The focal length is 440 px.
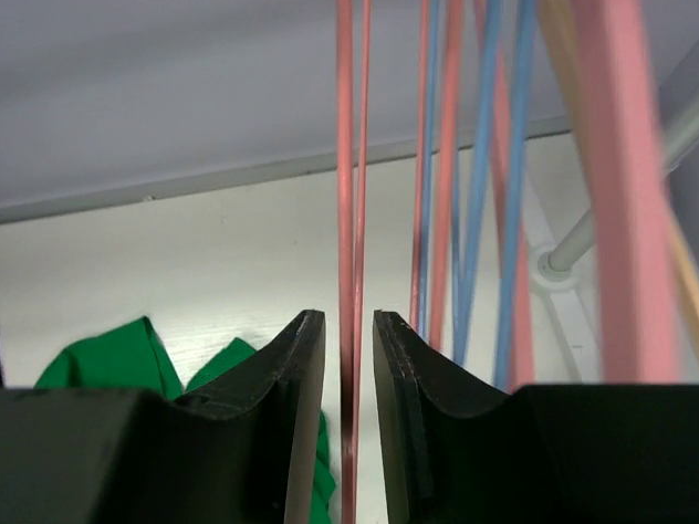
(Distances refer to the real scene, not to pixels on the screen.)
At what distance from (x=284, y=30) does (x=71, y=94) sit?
0.23 m

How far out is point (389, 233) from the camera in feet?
1.76

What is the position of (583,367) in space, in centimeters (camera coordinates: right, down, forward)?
(24.5, 11.0, 45.4)

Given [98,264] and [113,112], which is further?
[98,264]

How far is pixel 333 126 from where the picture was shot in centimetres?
54.0

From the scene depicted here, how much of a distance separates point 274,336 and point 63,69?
435mm

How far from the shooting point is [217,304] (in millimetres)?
522

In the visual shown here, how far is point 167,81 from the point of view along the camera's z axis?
1.434ft

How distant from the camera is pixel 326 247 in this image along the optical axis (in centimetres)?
53.7

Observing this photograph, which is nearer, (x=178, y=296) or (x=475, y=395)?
(x=475, y=395)

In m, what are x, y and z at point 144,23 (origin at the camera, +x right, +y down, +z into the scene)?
(-0.179, -0.208, 0.374)

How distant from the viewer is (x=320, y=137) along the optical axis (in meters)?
0.56

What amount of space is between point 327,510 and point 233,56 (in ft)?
1.48

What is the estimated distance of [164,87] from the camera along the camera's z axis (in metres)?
0.44

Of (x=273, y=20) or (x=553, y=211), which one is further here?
(x=553, y=211)

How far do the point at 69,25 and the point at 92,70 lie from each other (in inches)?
1.87

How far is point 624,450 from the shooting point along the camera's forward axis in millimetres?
31
